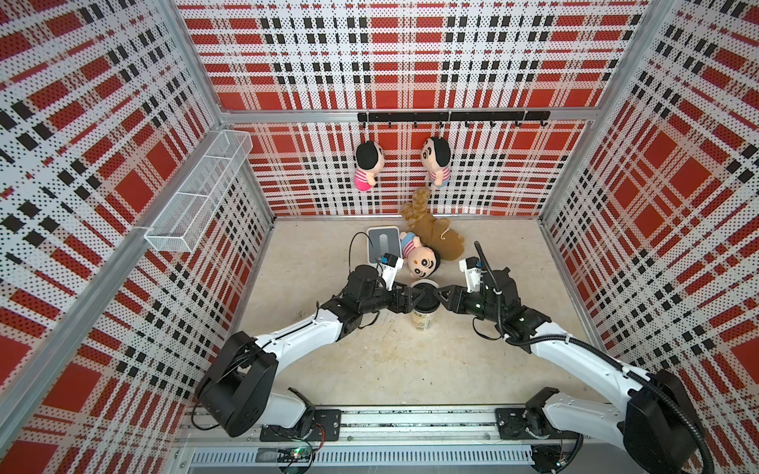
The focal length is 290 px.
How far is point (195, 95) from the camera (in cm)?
82.9
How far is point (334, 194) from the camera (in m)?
1.208
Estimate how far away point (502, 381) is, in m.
0.826
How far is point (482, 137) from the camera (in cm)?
100.6
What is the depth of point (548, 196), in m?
1.201
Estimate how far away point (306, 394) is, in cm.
79.5
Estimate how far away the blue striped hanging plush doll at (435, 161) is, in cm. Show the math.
Opposite edges: (435, 136), (435, 186)
Physical size ≈ 16.1 cm
Size in pixels = 186 − 136 = 50 px
Depth = focal length × physical size / size in pixels = 290 × 16.1 / 50 = 93.4 cm
